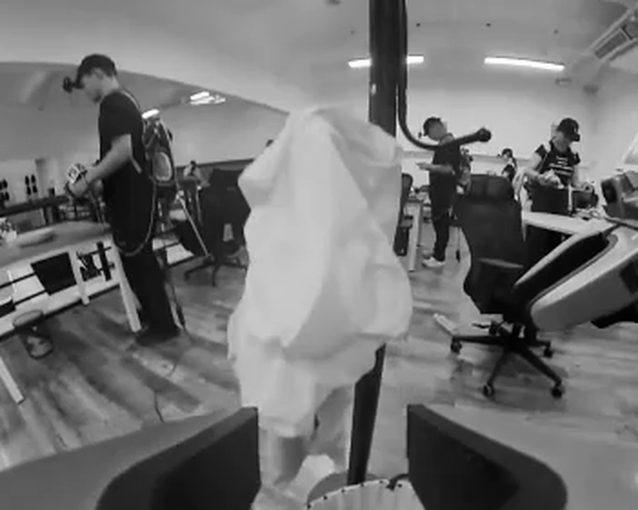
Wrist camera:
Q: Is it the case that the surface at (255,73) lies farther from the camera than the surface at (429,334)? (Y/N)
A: Y
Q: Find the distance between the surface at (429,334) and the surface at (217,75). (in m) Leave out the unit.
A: 3.78
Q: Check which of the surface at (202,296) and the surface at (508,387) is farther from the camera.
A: surface at (202,296)
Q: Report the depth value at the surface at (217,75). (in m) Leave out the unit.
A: 3.11
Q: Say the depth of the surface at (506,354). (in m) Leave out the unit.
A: 1.22
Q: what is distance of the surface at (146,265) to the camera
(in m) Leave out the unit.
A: 1.47
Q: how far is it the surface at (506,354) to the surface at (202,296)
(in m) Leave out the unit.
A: 2.21
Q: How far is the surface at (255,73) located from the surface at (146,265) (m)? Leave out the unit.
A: 3.55
